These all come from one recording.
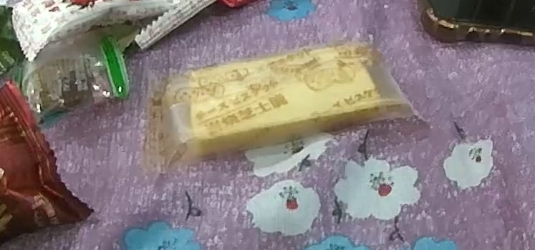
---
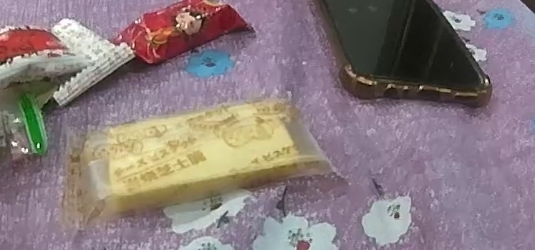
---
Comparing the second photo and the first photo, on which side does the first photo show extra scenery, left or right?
Left.

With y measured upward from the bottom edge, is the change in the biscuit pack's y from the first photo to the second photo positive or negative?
Negative.

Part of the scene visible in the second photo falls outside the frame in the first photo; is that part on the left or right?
Right.

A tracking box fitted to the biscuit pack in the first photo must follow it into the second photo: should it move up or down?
Down.

